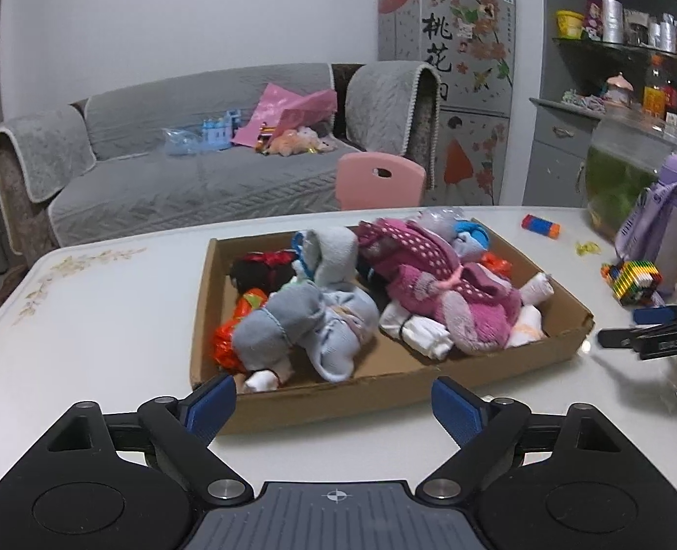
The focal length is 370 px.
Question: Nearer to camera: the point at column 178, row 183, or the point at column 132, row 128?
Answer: the point at column 178, row 183

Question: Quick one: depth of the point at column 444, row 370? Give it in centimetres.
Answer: 22.7cm

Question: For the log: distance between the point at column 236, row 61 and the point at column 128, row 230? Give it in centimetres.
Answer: 94.1cm

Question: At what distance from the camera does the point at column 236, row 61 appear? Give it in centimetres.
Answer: 142.3cm

